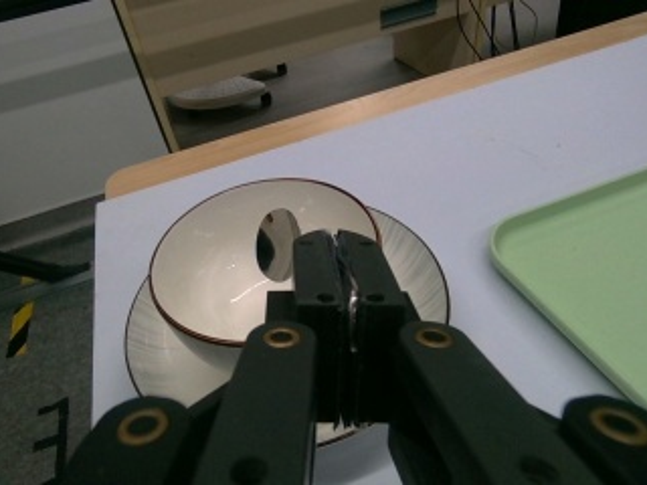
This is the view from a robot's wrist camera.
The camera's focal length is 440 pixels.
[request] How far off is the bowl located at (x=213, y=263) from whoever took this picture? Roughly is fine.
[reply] I'd say 24 cm.
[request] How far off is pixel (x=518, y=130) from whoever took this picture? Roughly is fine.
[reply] I'd say 41 cm.
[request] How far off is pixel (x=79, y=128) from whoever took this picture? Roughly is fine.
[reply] I'd say 120 cm.
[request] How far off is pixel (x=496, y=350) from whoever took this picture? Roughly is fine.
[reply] I'd say 24 cm.
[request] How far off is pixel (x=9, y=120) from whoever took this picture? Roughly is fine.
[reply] I'd say 111 cm.
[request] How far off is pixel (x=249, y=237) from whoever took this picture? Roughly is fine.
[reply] I'd say 25 cm.
